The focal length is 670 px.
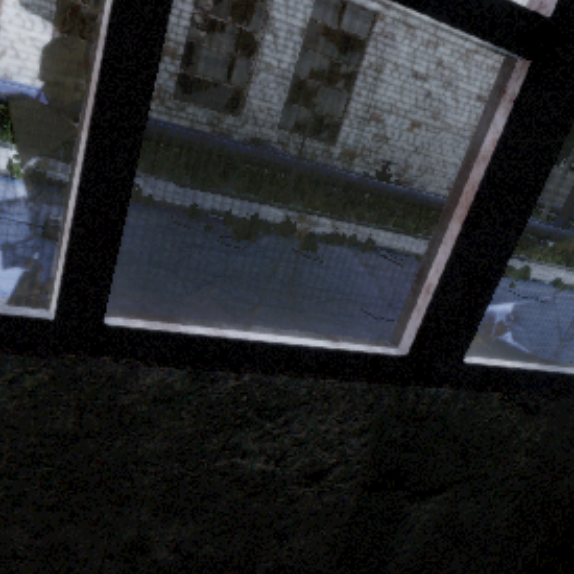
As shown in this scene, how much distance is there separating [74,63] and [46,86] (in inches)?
129

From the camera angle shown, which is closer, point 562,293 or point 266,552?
point 266,552

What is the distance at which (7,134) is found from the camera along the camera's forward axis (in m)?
17.8

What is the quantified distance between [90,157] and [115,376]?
2.13 feet

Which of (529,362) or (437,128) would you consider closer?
(529,362)

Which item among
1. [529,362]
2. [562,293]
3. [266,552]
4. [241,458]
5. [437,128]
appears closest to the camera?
[241,458]

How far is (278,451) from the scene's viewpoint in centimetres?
242

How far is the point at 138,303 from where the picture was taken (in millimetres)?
10077

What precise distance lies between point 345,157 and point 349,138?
780 millimetres

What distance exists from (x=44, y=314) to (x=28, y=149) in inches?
682

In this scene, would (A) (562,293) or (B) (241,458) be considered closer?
(B) (241,458)

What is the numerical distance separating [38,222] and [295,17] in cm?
1732

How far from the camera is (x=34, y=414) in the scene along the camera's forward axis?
1929 mm

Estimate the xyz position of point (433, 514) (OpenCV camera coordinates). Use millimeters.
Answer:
(661, 1050, 2985)

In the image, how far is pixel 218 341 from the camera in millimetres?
2167

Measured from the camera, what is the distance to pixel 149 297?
10.5m

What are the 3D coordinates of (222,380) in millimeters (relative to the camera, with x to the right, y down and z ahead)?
(-221, 319, 2183)

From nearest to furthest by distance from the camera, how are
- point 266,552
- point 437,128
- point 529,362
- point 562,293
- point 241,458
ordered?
point 241,458
point 266,552
point 529,362
point 562,293
point 437,128

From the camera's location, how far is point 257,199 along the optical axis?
21167mm

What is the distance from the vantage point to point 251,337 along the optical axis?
2242mm

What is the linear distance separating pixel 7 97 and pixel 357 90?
48.3 ft

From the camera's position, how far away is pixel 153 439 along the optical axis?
215cm

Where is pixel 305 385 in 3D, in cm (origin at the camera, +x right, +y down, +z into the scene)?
(6, 36, 235)
